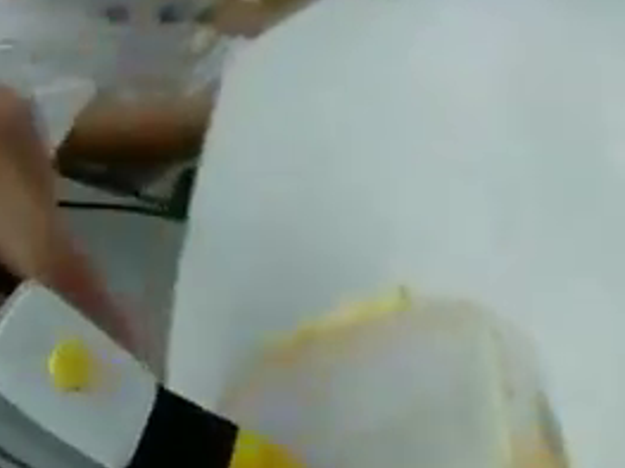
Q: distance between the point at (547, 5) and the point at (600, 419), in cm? 29.3 cm
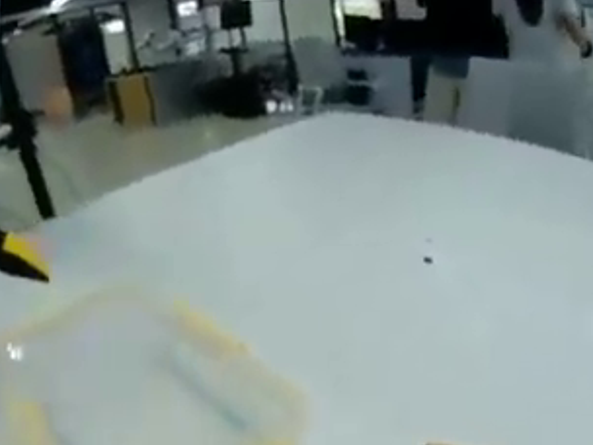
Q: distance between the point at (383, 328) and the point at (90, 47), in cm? 530.4 cm
